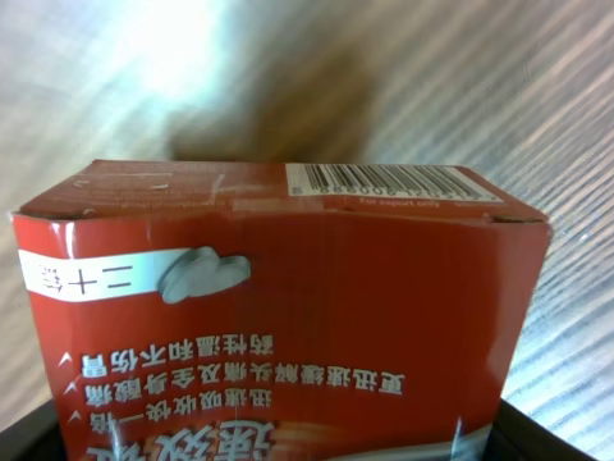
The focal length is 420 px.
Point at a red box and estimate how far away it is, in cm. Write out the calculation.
Position in the image: (280, 305)
Edge pixels: (33, 311), (526, 311)
Apparent size = 526 - 33 = 493 px
Real size ≈ 6.5 cm
Distance from the camera = focal length · real size / apparent size = 420 · 6.5 / 493 = 5.5 cm
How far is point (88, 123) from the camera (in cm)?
10.3
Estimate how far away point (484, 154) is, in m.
0.105
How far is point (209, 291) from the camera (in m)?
0.054
